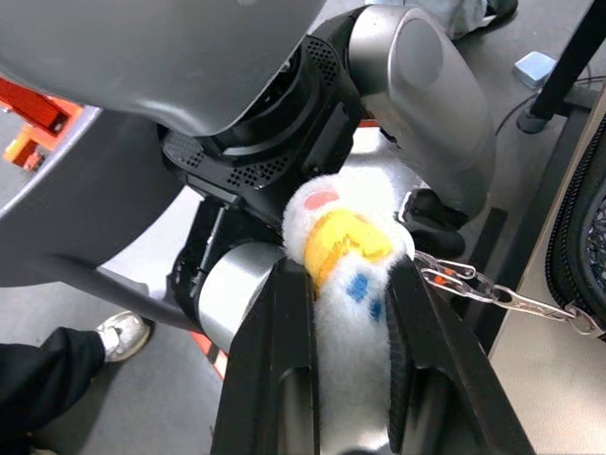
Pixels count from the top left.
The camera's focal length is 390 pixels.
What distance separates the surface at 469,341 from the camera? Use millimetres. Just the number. 68
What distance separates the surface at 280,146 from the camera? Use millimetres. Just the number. 225
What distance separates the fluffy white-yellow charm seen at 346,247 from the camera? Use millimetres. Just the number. 79
